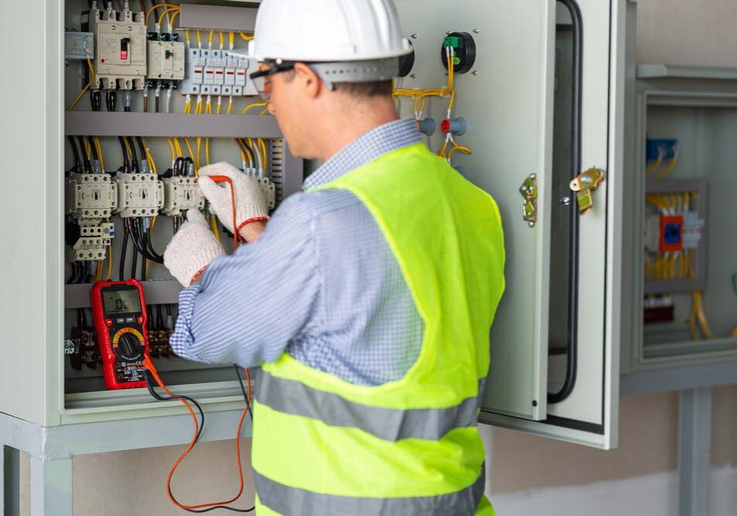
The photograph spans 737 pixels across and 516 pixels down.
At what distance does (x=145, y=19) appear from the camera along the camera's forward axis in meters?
2.06

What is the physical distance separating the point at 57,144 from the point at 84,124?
25cm

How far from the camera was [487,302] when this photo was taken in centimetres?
152

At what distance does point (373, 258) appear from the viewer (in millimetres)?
1306

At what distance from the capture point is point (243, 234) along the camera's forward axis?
191 cm

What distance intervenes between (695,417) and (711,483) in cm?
60

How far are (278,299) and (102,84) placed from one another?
93 cm

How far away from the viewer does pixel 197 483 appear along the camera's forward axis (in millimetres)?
2605

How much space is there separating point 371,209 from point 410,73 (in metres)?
0.84

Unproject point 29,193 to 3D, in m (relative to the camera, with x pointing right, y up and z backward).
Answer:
(-0.65, 0.13, -1.77)

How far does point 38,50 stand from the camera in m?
1.72

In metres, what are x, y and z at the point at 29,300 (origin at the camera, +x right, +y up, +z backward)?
(-0.66, -0.08, -1.78)

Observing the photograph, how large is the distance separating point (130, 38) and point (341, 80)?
80 centimetres

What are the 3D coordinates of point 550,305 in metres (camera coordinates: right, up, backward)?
(0.38, -0.10, -1.92)

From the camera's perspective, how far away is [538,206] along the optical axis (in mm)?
1672

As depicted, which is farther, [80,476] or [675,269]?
[675,269]

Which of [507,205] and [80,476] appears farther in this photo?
[80,476]

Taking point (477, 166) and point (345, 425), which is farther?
point (477, 166)

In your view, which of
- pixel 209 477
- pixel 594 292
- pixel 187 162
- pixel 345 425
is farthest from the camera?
pixel 209 477

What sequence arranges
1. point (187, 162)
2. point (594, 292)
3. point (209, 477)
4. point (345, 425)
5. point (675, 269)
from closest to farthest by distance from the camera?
point (345, 425), point (594, 292), point (187, 162), point (209, 477), point (675, 269)

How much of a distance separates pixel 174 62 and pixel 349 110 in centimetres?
79

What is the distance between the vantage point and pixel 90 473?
96.2 inches

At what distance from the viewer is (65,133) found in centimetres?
188
